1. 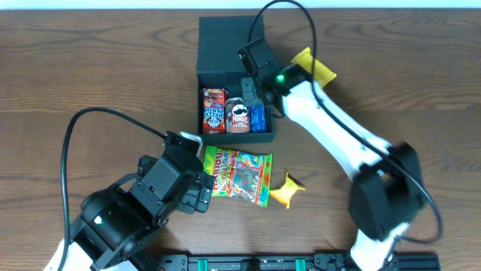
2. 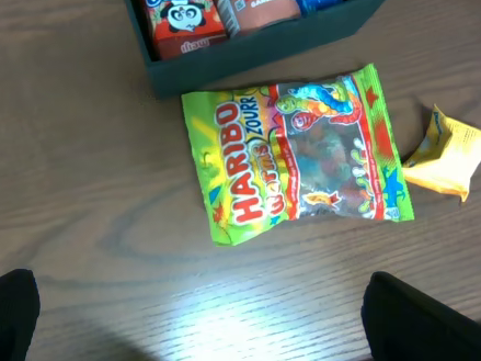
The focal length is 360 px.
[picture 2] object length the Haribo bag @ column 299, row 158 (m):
0.176
